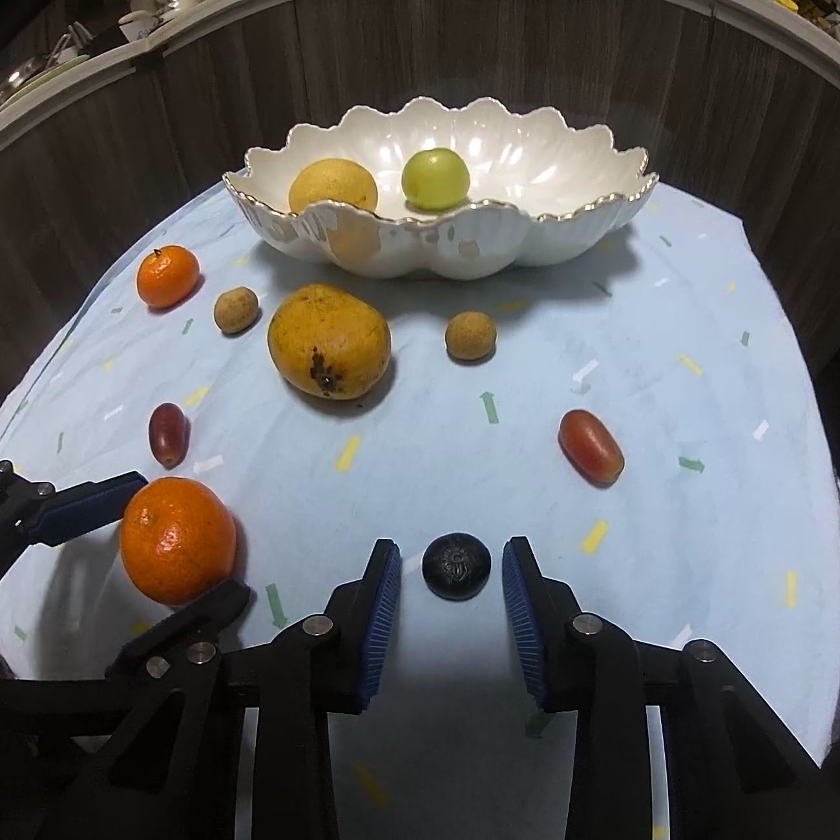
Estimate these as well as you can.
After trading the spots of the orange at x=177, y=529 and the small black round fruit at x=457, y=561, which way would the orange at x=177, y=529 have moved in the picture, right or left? Right
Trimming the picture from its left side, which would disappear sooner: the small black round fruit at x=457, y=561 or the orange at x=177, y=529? The orange
